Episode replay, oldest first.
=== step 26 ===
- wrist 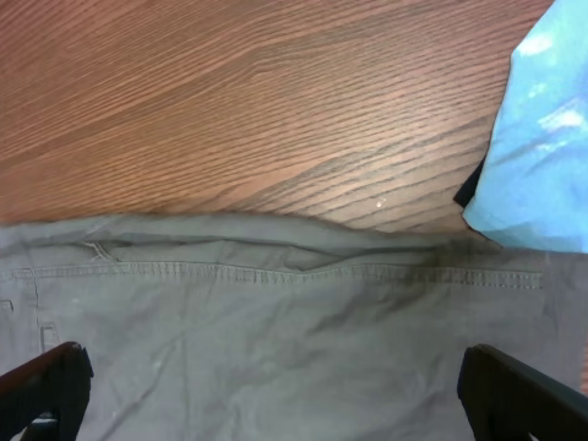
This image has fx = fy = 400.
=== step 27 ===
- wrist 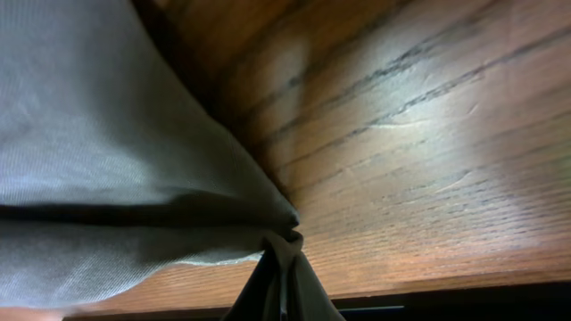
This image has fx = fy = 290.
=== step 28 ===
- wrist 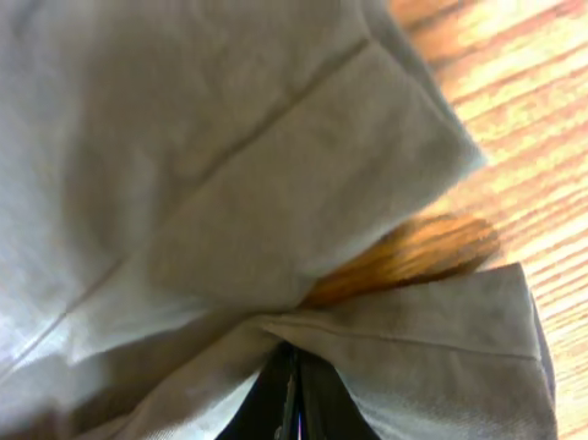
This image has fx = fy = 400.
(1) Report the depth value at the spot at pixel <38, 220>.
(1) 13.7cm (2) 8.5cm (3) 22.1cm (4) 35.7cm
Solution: (2) 8.5cm
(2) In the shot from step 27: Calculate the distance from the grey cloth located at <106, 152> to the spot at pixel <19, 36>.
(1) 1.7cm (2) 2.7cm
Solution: (2) 2.7cm
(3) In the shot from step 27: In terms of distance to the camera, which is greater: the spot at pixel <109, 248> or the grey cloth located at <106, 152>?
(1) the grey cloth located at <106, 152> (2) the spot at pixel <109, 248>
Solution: (2) the spot at pixel <109, 248>
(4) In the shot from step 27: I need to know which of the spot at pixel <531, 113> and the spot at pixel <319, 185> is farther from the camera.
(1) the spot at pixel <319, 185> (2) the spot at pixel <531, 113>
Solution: (1) the spot at pixel <319, 185>
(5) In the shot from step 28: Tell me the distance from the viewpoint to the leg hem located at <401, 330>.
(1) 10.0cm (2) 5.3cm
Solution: (1) 10.0cm
